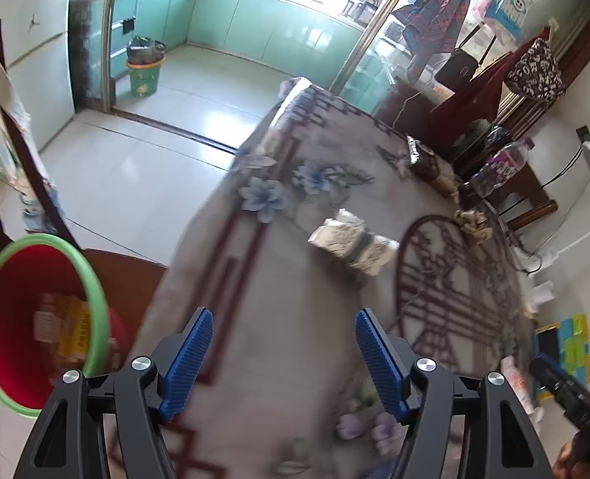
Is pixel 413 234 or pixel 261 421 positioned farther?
pixel 413 234

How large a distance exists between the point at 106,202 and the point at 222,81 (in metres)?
1.344

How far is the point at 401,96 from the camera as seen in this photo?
2.973 ft

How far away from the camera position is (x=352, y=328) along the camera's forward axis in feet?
0.864

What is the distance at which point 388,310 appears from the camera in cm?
29.4

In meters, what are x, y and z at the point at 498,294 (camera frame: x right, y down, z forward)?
(0.452, 0.117, 0.437)

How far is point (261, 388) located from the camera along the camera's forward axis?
199 millimetres

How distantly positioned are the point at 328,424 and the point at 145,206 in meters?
1.105

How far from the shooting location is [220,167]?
4.147 ft

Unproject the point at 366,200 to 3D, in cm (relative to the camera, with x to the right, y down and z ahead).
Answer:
(10.6, -5.8, 37.6)

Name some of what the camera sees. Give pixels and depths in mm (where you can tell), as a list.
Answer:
- crumpled white wrapper (349, 243): 262 mm
- patterned tablecloth (284, 293): 254 mm
- red bin (36, 326)

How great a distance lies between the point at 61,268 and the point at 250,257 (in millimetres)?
304

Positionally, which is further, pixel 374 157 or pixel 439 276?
pixel 374 157

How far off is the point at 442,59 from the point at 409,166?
25.51 inches

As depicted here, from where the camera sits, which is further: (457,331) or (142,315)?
(142,315)

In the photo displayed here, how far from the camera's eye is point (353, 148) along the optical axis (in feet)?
1.437

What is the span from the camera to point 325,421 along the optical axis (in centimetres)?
20.2

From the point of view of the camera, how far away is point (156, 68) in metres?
1.213
